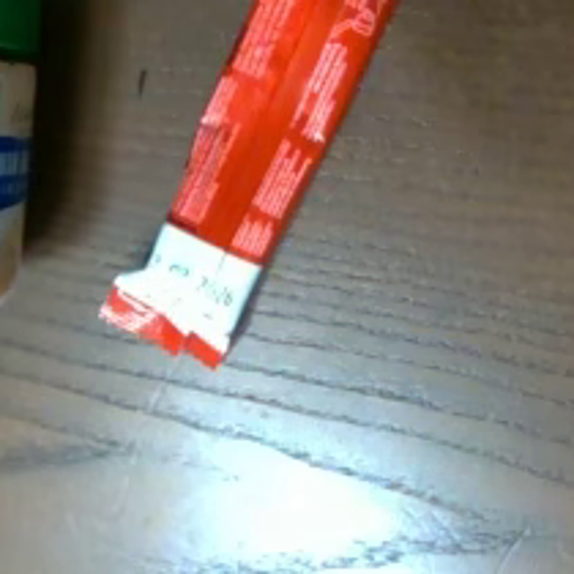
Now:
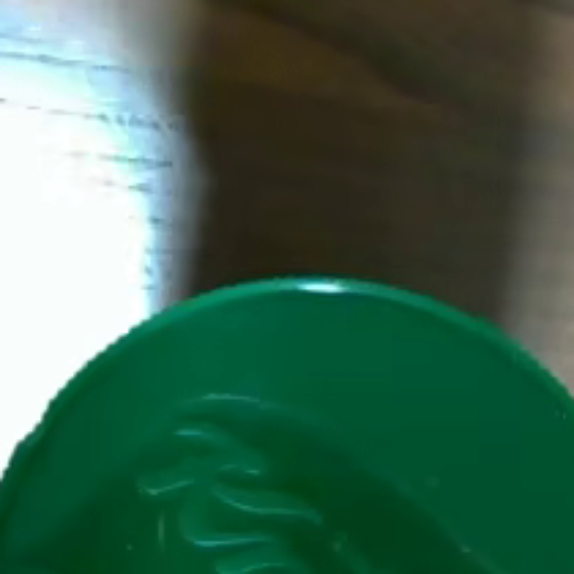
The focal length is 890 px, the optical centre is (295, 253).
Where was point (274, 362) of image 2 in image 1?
out of view
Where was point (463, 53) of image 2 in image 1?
out of view
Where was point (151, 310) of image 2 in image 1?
out of view
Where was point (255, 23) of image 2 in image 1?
out of view
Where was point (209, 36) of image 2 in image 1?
out of view
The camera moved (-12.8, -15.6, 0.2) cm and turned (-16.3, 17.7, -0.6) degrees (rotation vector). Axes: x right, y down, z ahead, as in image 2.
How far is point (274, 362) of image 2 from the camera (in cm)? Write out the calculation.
Match in image 1: out of view, so can't triangulate
Depth ≈ 8.0 cm
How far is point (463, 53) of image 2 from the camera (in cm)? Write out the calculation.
Match in image 1: out of view, so can't triangulate
Depth ≈ 14.2 cm
